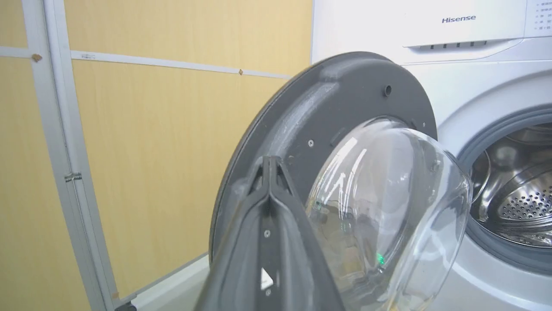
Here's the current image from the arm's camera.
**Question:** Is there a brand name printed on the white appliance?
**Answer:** Yes, it says Hisense.

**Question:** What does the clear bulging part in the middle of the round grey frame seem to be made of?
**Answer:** It seems to be made of clear glass or plastic.

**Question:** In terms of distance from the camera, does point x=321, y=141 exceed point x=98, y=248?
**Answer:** no

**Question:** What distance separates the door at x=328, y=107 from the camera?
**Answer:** It's about 0.227 m away.

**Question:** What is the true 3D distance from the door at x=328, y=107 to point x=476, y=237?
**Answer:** About 0.512 m apart.

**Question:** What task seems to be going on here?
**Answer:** The gripper seems to be opening or closing the washing machine's door.

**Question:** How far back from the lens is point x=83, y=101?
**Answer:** Roughly 0.458 m from the viewpoint.

